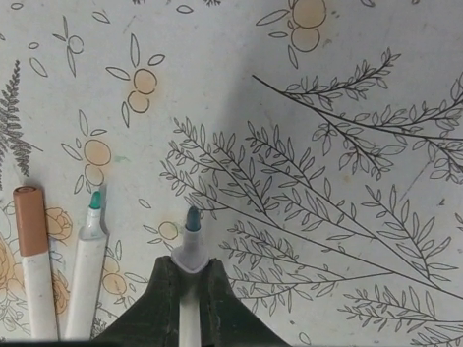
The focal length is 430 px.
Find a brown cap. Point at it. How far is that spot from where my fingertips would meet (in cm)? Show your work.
Where the fingertips would meet: at (192, 267), depth: about 14.9 cm
Brown cap: at (30, 219), depth: about 19.1 cm
Ahead = object depth - fingertip depth = 19.1 - 14.9 = 4.2 cm
Right of the fingertips: about -7.3 cm
Down from the fingertips: about -1.6 cm
Total distance = sqrt(ahead^2 + right^2 + down^2) = sqrt(4.2^2 + (-7.3)^2 + (-1.6)^2) = 8.6 cm
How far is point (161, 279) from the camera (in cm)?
12.0
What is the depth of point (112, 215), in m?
0.182
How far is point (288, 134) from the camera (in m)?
0.143
